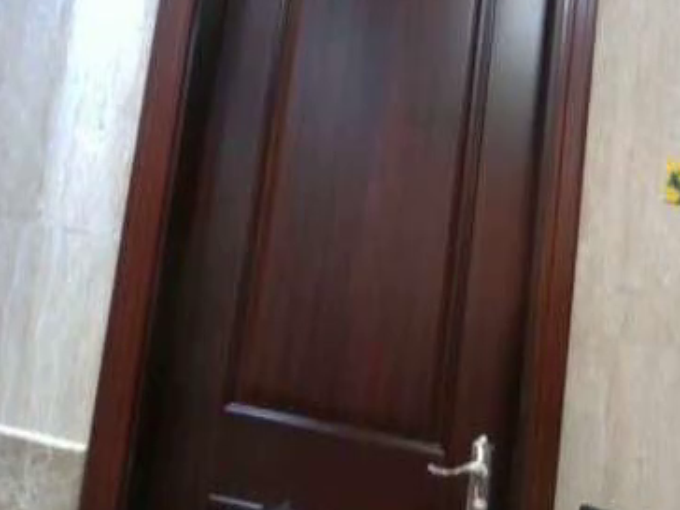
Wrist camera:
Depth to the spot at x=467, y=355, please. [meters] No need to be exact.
1.19 m from the camera.
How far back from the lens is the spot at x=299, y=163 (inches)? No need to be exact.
The depth is 51 in.
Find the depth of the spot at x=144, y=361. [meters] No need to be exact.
It's 1.16 m away.
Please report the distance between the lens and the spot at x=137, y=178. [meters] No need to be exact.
About 1.20 m.
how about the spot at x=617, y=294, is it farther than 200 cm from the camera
No
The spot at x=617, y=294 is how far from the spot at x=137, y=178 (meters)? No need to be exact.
Roughly 0.91 m.
